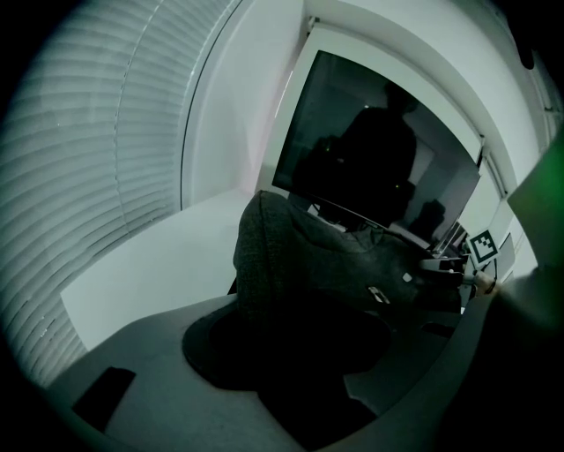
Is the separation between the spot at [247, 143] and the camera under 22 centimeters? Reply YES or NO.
NO
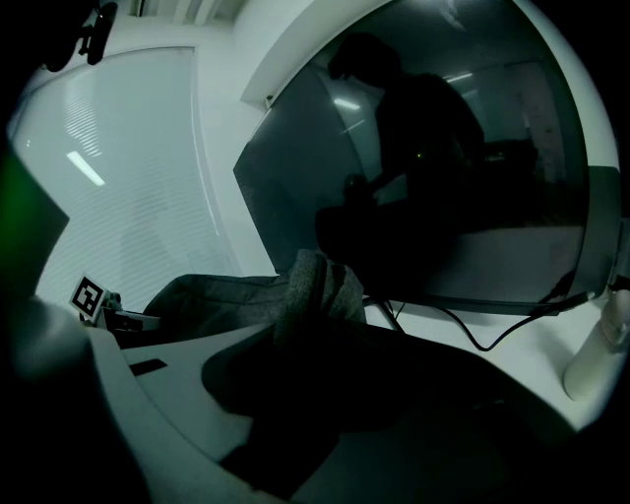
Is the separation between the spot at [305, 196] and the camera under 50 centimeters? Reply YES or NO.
YES
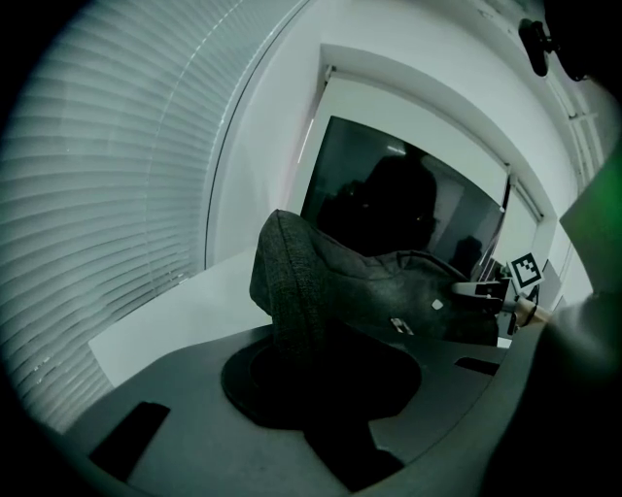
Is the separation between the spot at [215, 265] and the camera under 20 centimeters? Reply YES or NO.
NO
